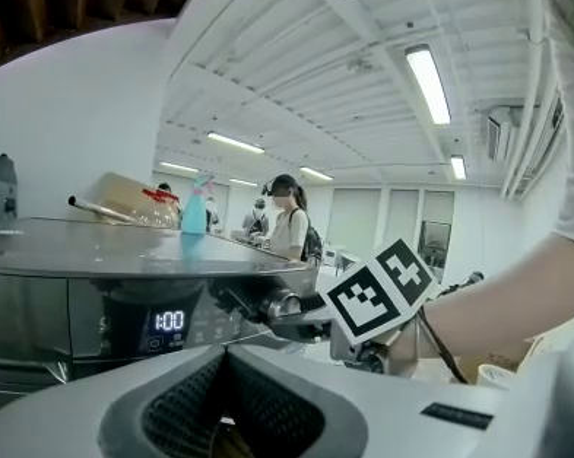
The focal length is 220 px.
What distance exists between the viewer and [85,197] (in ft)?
3.595

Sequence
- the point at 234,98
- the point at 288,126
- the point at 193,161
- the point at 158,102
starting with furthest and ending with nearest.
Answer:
the point at 193,161 → the point at 288,126 → the point at 234,98 → the point at 158,102

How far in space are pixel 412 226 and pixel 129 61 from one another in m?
5.698

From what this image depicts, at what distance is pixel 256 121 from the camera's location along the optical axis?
3528mm

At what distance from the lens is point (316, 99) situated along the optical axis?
9.201 feet

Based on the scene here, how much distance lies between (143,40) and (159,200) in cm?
147.9

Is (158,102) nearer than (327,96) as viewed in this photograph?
Yes

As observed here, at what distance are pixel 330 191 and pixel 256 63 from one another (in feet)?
13.009

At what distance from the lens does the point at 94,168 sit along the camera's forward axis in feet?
3.677

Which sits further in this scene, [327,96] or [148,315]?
[327,96]

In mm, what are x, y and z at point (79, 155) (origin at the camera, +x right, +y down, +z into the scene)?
(-1336, -529, 1020)

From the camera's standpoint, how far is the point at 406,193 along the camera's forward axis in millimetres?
5165

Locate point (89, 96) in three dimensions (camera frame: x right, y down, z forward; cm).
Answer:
(-126.7, -95.3, 99.2)

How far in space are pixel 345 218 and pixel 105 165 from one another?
5.111 metres

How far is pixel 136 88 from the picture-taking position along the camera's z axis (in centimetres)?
126.7

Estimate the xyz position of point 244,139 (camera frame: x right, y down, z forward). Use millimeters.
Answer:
(-803, -1857, 4333)

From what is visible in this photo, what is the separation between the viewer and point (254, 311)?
29.0 centimetres

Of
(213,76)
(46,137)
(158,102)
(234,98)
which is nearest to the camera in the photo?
(46,137)

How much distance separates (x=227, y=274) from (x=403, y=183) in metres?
5.759

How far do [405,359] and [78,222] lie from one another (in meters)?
0.764

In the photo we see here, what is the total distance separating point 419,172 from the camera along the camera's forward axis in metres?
4.547

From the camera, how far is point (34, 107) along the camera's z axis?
70.2cm
